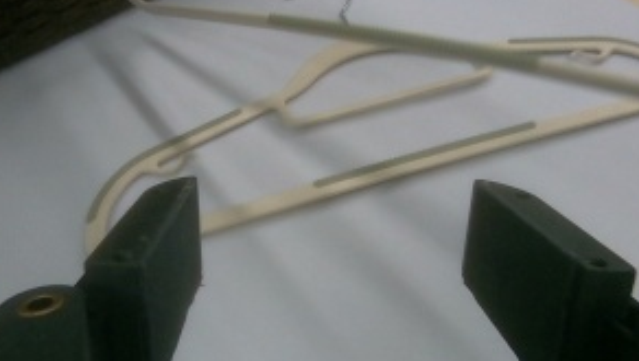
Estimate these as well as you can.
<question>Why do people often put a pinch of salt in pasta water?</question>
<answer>They add salt so that the pasta is seasoned as it cooks.</answer>
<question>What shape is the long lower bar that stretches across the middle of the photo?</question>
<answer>It is a long, thin, straight bar.</answer>
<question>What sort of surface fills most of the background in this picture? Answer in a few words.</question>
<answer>A plain, whitish flat surface</answer>
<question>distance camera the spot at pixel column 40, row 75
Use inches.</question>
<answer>About 13.2 inches.</answer>
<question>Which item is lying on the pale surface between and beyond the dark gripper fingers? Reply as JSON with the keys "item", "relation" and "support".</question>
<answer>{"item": "cream clothes hanger", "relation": "on", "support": "pale flat surface"}</answer>
